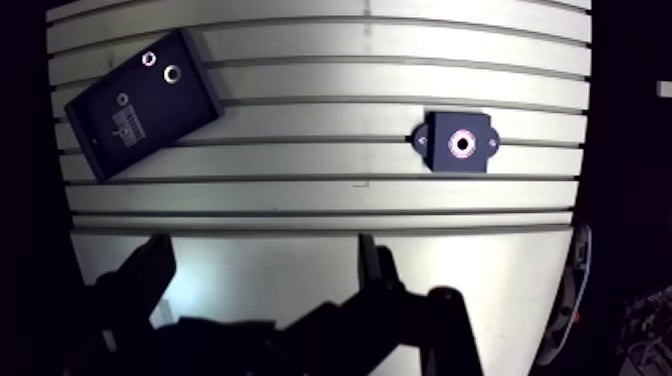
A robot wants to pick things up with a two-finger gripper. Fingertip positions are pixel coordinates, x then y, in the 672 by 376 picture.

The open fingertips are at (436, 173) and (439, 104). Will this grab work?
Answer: Yes

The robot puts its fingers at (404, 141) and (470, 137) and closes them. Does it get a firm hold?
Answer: No

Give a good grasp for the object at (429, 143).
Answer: [[438, 173], [444, 105]]

